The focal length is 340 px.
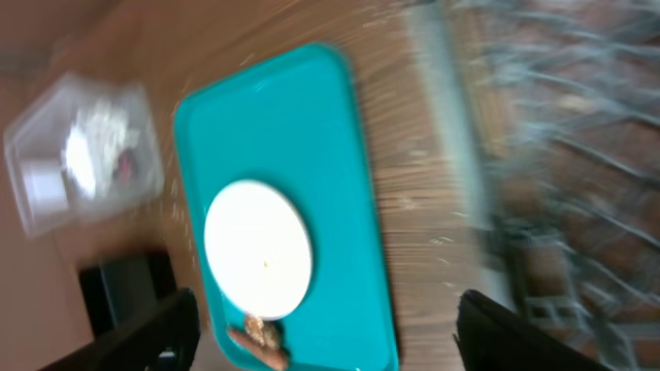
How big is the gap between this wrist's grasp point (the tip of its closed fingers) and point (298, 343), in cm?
40.5

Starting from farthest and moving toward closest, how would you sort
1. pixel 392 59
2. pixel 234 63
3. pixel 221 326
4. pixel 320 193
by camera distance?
pixel 221 326, pixel 234 63, pixel 320 193, pixel 392 59

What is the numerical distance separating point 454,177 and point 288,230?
8.30 inches

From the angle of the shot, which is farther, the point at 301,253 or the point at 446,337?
the point at 301,253

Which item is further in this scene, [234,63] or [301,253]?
[234,63]

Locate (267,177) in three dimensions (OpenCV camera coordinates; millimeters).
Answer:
(-79, -9, 446)

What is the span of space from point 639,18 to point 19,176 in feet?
3.100

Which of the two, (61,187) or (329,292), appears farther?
(61,187)

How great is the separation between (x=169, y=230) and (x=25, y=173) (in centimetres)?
35.5

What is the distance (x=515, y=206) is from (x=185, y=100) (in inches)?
17.59

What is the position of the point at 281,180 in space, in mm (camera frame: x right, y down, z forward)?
(-60, -5, 436)

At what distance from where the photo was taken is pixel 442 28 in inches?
12.07

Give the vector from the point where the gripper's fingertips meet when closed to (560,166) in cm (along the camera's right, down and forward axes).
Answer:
(19.3, -5.0, 18.0)

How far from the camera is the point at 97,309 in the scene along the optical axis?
2.295 ft

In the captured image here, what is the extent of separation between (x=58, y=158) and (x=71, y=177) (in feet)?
0.167

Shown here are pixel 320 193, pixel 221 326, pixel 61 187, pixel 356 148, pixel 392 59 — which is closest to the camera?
pixel 392 59

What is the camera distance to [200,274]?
0.549 metres

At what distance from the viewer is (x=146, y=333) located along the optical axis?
0.069 meters

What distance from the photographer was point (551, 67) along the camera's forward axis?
268mm

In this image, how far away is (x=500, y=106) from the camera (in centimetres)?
29.2

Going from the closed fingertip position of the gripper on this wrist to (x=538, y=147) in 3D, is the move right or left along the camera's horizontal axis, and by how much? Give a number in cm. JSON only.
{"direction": "right", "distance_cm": 17.8}

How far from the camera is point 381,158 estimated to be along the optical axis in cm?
36.4

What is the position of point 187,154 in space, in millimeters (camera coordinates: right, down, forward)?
(-215, -47, 514)

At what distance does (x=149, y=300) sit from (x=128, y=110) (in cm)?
33.4

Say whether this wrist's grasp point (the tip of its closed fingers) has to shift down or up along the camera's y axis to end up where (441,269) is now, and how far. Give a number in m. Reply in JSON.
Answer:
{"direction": "down", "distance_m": 0.053}

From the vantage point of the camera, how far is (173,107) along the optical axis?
53.2 cm

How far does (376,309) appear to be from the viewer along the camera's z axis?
387 millimetres
